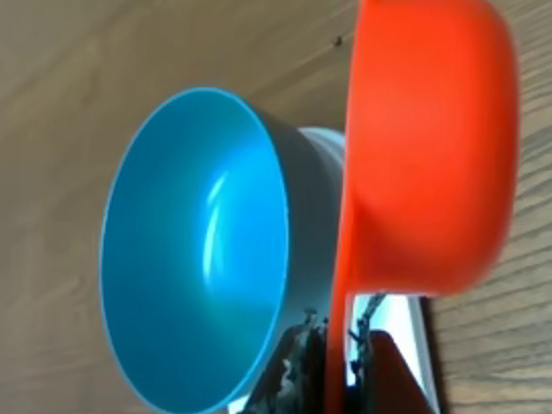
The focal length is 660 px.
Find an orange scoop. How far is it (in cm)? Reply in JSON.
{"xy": [431, 153], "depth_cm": 8.8}
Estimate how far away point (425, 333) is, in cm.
35.2
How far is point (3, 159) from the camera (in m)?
0.797
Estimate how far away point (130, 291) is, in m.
0.392
